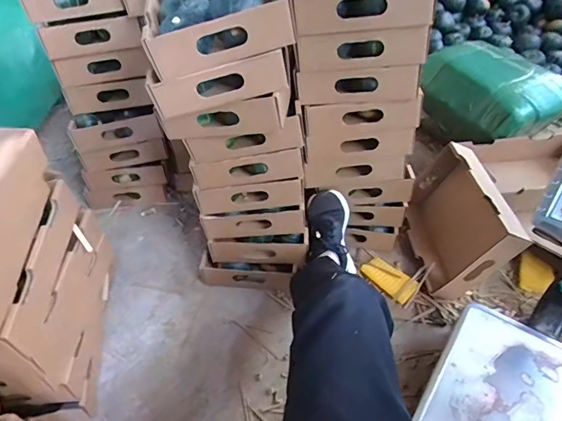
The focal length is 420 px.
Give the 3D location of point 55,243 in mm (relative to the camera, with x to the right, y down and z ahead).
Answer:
(-368, 53, 665)

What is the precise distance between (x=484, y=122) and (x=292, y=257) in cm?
64.8

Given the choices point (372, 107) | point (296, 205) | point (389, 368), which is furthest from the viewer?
point (296, 205)

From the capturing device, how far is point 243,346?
873 millimetres

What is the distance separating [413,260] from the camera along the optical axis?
105.1 cm

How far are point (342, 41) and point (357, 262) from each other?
555mm

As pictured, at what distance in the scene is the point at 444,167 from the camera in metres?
1.060

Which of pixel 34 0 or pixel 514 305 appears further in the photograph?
pixel 514 305

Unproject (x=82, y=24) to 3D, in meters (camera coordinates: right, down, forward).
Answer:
(-0.420, -0.395, 0.865)

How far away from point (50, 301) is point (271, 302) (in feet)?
1.570

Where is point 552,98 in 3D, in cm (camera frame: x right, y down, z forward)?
(71.4, -29.4, 112.5)

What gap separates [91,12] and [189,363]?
2.534 ft

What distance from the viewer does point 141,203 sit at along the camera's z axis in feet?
3.741

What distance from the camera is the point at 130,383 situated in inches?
31.91

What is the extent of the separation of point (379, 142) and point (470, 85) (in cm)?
40.8

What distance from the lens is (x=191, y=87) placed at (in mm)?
643

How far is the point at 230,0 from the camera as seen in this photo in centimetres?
57.3

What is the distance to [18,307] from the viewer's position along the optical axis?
556 millimetres

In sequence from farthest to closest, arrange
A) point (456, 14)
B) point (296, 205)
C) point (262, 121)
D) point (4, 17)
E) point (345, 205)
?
point (456, 14)
point (4, 17)
point (345, 205)
point (296, 205)
point (262, 121)

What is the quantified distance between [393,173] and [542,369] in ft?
1.474

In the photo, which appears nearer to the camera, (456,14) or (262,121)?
(262,121)

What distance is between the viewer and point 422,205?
1.035m
